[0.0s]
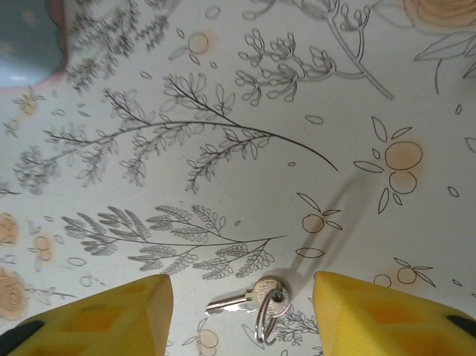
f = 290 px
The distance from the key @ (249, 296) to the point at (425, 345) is 3.0 inches.
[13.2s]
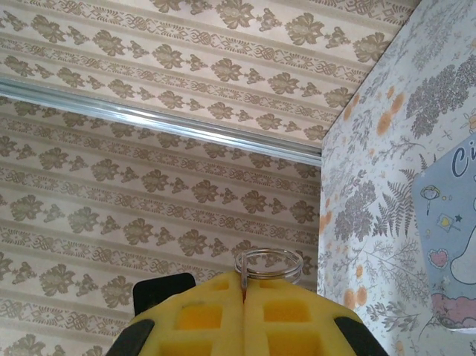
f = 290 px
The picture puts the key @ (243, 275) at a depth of 3.3 inches.
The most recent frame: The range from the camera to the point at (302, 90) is 26.7 inches.
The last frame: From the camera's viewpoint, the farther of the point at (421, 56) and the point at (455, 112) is the point at (421, 56).
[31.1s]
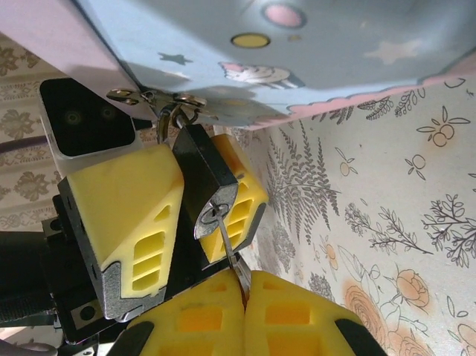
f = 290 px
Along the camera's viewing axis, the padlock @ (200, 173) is 3.7 inches out.
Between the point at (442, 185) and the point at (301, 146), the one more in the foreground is the point at (442, 185).
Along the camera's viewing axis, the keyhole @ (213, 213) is 3.9 inches out.
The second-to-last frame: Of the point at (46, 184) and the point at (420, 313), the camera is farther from the point at (46, 184).
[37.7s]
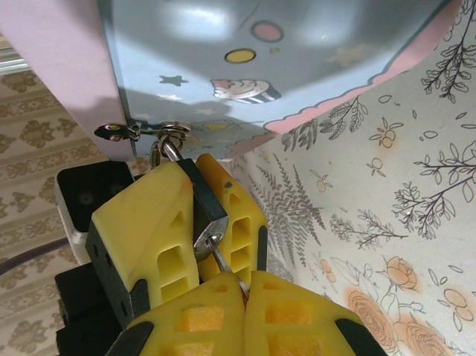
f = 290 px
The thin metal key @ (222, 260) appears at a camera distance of 4.0 inches.
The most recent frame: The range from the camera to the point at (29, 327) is 24.0 inches.
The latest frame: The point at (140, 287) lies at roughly 3.5 inches from the camera.
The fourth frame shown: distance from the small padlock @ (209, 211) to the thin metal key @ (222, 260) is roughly 0.8 inches
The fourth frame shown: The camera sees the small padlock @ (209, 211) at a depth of 3.7 inches.
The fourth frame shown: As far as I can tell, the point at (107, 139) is 4.5 inches from the camera.
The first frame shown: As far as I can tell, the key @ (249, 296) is 5.0 inches from the camera.
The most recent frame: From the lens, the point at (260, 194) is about 11.4 inches away.
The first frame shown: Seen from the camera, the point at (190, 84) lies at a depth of 4.9 inches.
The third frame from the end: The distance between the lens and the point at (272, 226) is 30.1 inches.
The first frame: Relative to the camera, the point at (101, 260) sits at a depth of 5.7 inches.
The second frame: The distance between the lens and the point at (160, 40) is 24.5 inches.
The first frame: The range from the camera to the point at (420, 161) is 4.2 inches.
